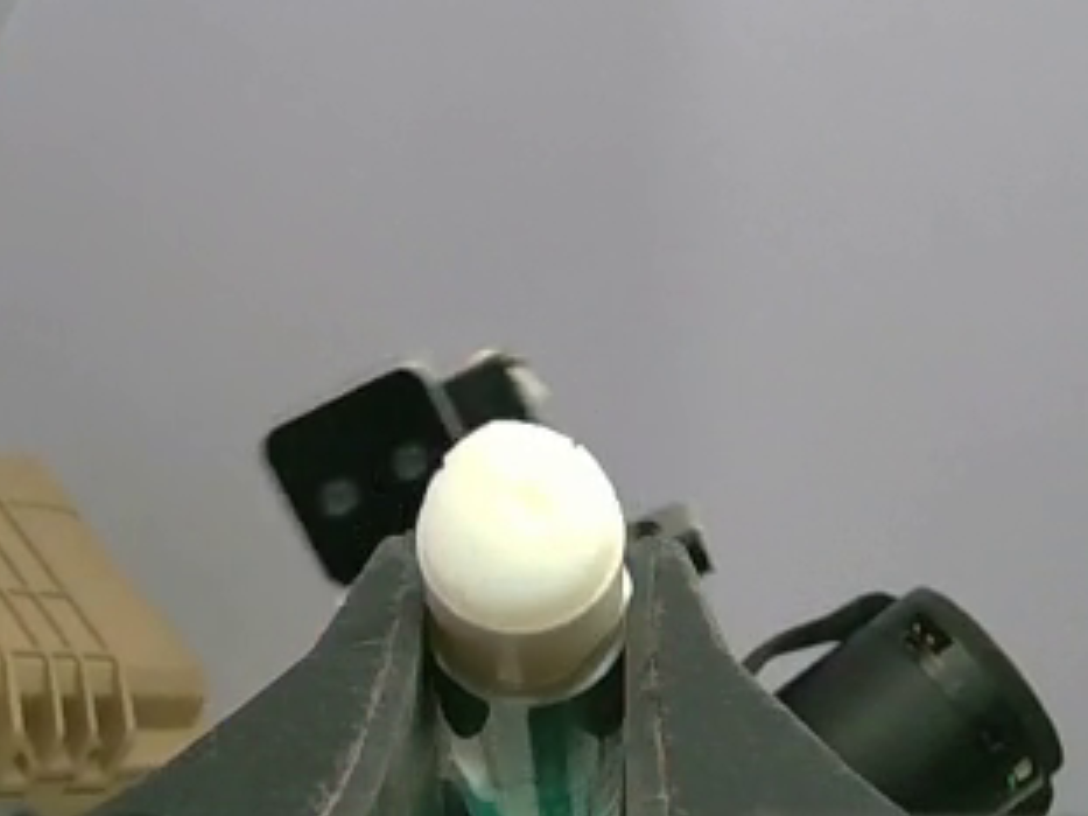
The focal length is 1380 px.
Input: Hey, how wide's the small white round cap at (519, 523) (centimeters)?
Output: About 1.7 centimeters across.
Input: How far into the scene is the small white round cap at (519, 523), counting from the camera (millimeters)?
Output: 116 millimeters from the camera.
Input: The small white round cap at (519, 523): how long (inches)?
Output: Looks like 1.0 inches.
